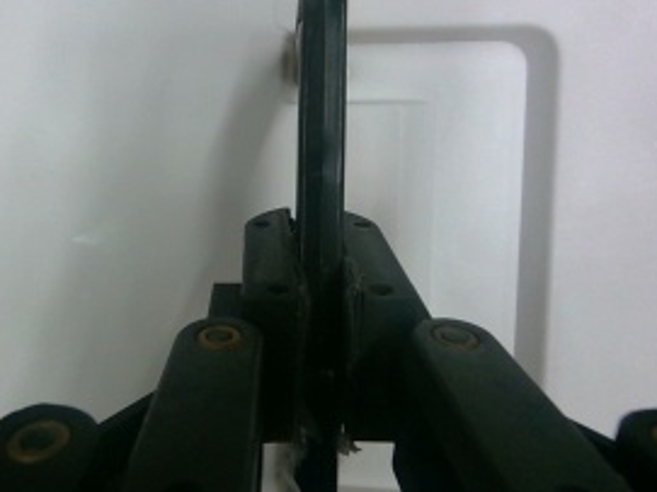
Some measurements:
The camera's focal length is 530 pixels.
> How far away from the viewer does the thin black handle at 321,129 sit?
The thin black handle at 321,129 sits about 0.087 metres away.
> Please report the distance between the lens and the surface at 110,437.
0.061 metres from the camera.
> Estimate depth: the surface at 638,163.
0.174 metres or so.
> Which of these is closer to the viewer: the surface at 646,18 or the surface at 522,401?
The surface at 522,401 is closer to the camera.
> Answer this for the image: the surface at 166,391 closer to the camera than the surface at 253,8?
yes
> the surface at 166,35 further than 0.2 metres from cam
no
